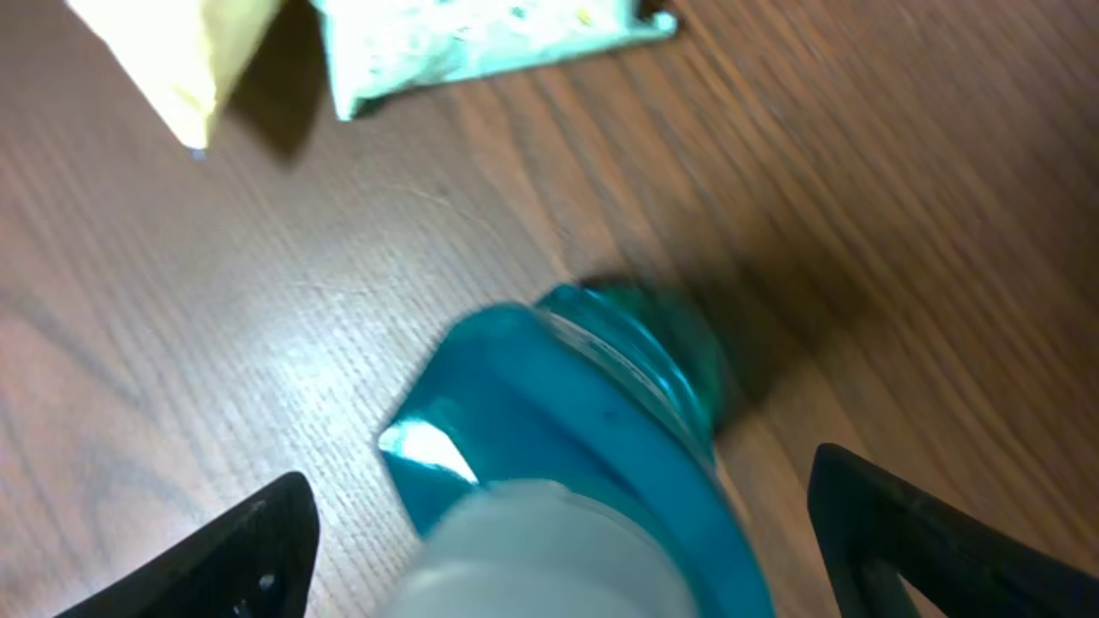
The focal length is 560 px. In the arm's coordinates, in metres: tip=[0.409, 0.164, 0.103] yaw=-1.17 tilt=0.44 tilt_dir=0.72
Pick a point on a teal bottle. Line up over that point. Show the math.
Teal bottle: pixel (567, 393)
Spot straight below the gripper: (590, 396)
Gap right in the image ≈ 0.007 m (measured parallel to the ground, though from here the point appears left of the landing spot)
Gap up in the image ≈ 0.023 m
Image right, in the arm's axes = (cos(yaw), sin(yaw)) = (cos(-1.17), sin(-1.17)) = (0.390, -0.921)
Image up, in the arm's axes = (-sin(yaw), cos(yaw)) = (0.921, 0.390)
Move = gap right * image right + gap up * image up = 0.007 * (0.390, -0.921) + 0.023 * (0.921, 0.390) = (0.024, 0.003) m
Goal = tip + move = (0.409, 0.164) + (0.024, 0.003) = (0.433, 0.167) m
Length of the move = sqrt(0.024^2 + 0.003^2) = 0.024 m
Lined up before moving (within 0.02 m)? 0.024 >= 0.02, so no
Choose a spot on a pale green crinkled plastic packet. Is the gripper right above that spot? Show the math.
Pale green crinkled plastic packet: pixel (402, 43)
Spot straight below the gripper: (590, 396)
Gap right in the image ≈ -0.061 m
Gap up in the image ≈ 0.120 m
Image right, in the arm's axes = (cos(yaw), sin(yaw)) = (cos(-1.17), sin(-1.17)) = (0.390, -0.921)
Image up, in the arm's axes = (-sin(yaw), cos(yaw)) = (0.921, 0.390)
Move = gap right * image right + gap up * image up = -0.061 * (0.390, -0.921) + 0.120 * (0.921, 0.390) = (0.087, 0.103) m
Goal = tip + move = (0.409, 0.164) + (0.087, 0.103) = (0.496, 0.267) m
Length of the move = sqrt(0.087^2 + 0.103^2) = 0.135 m
Lined up (within 0.02 m)? 0.135 >= 0.02, so no
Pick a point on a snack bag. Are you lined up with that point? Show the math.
Snack bag: pixel (181, 42)
Spot straight below the gripper: (590, 396)
Gap right in the image ≈ -0.126 m
Gap up in the image ≈ 0.116 m
Image right, in the arm's axes = (cos(yaw), sin(yaw)) = (cos(-1.17), sin(-1.17)) = (0.390, -0.921)
Image up, in the arm's axes = (-sin(yaw), cos(yaw)) = (0.921, 0.390)
Move = gap right * image right + gap up * image up = -0.126 * (0.390, -0.921) + 0.116 * (0.921, 0.390) = (0.058, 0.161) m
Goal = tip + move = (0.409, 0.164) + (0.058, 0.161) = (0.467, 0.325) m
Length of the move = sqrt(0.058^2 + 0.161^2) = 0.171 m
Lined up (within 0.02 m)? 0.171 >= 0.02, so no
